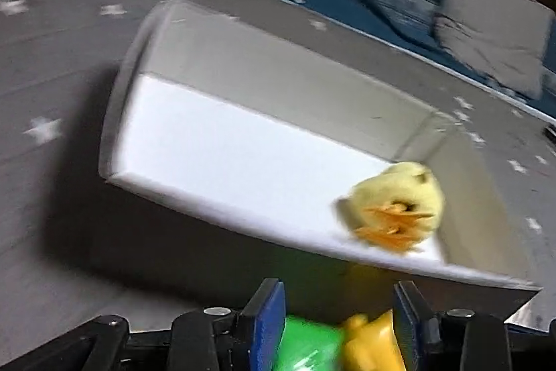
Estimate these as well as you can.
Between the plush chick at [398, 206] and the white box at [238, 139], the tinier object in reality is the plush chick.
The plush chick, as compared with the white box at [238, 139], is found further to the right in the image.
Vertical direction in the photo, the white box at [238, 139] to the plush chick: down.
